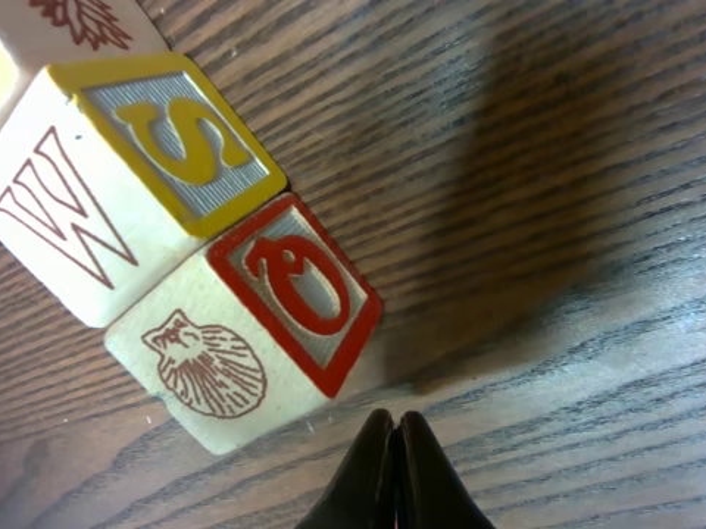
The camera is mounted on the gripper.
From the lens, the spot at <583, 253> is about 3.1 inches away.
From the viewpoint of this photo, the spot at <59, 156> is 2.8 inches away.
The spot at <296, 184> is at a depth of 3.6 inches.
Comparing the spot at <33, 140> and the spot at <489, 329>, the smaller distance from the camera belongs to the spot at <33, 140>.
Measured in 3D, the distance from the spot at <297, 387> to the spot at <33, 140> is 2.1 inches.
